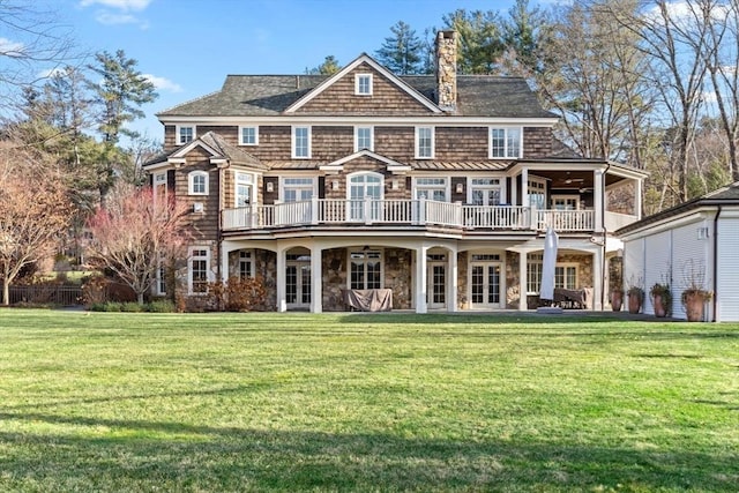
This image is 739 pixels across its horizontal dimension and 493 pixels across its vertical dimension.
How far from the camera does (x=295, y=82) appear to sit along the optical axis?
28500mm

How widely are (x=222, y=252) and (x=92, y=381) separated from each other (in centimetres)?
1674

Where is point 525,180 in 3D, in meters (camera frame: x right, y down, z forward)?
(5.71, -2.40, 23.92)

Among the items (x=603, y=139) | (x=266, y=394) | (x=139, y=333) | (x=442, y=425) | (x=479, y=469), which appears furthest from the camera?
(x=603, y=139)

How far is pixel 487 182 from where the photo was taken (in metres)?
25.8

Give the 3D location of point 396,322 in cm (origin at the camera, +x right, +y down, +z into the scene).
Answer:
(65, 183, 1577)

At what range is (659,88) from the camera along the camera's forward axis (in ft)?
107

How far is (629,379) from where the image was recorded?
7.54m

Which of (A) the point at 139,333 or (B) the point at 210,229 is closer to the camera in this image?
(A) the point at 139,333

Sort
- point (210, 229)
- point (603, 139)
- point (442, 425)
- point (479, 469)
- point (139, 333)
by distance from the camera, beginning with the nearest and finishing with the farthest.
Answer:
point (479, 469), point (442, 425), point (139, 333), point (210, 229), point (603, 139)

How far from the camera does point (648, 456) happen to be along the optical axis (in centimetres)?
461

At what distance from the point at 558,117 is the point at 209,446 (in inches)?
950

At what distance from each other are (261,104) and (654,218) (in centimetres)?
1550

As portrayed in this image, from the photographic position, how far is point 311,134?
2595cm

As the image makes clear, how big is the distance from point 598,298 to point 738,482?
21.4 metres

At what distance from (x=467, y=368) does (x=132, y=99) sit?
144 ft

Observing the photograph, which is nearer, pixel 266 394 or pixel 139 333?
pixel 266 394

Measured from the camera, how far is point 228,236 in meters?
23.6

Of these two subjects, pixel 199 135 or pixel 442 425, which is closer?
pixel 442 425

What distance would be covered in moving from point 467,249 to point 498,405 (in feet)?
57.4

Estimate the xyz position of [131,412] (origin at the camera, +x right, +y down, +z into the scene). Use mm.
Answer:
(-2143, 1494, 5891)

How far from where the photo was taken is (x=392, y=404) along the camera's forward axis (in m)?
6.20

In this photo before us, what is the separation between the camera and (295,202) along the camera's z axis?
2177 centimetres
